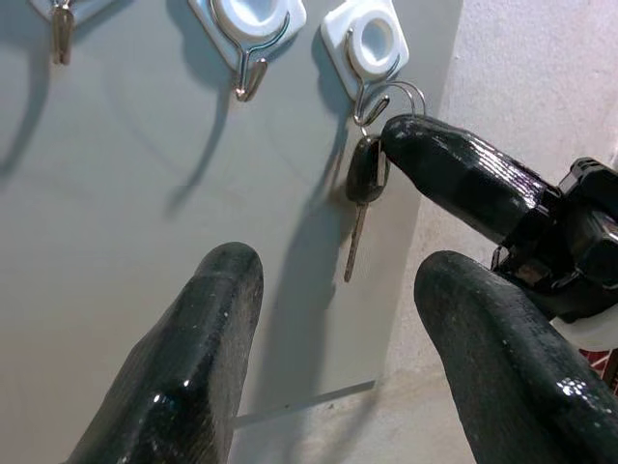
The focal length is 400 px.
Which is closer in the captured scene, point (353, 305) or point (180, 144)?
point (180, 144)

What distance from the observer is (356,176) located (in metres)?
0.193

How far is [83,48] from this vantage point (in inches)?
4.95

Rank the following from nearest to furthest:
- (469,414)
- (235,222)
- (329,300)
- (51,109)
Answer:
1. (469,414)
2. (51,109)
3. (235,222)
4. (329,300)

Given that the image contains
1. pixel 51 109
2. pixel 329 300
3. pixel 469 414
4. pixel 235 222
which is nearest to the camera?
pixel 469 414

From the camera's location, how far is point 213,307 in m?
0.069

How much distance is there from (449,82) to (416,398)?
0.221 m

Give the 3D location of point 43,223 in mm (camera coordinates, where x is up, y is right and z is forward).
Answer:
(2, -93, 134)

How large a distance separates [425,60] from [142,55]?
0.136 meters

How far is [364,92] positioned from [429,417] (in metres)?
0.256

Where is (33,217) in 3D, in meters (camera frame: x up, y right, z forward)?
(0.004, -0.095, 0.132)

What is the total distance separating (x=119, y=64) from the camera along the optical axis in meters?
0.132

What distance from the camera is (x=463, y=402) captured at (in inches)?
3.13

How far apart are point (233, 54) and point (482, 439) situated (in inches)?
5.72

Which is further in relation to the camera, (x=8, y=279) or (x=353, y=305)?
(x=353, y=305)

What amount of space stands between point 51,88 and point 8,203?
0.131 feet

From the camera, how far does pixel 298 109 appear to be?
6.73 inches

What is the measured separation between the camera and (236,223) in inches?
6.74

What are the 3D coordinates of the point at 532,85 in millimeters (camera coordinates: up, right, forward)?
(97, 147, 263)

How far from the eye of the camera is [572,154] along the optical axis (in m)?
0.316

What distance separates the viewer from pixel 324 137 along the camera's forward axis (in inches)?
7.18

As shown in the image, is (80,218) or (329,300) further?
(329,300)

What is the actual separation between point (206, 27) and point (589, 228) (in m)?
0.155
